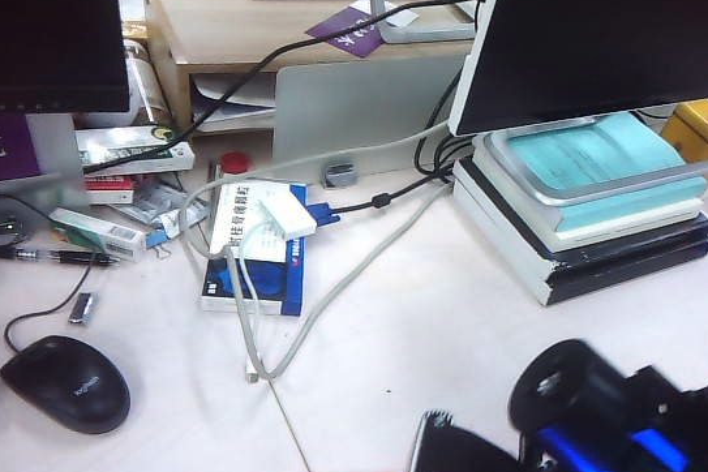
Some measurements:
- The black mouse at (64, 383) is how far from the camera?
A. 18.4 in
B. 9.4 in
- A.
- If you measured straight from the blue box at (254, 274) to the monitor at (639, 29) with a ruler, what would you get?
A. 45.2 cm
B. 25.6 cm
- A.
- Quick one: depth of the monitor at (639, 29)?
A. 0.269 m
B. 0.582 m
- B.
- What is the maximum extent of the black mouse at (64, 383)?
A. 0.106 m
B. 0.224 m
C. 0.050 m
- A.
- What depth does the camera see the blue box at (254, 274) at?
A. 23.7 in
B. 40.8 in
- A.
